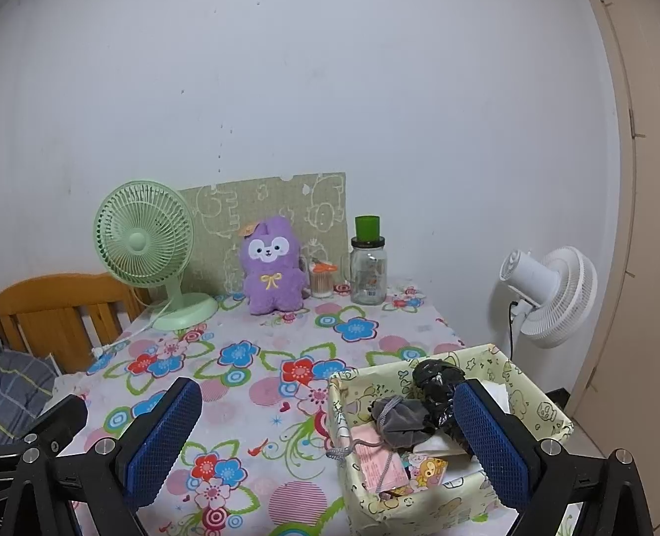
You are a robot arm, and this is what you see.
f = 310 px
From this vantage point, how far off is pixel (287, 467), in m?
0.275 m
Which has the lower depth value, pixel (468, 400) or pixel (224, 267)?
Pixel (468, 400)
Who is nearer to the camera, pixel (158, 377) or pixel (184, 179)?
Pixel (158, 377)
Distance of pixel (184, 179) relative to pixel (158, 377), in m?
0.480 m
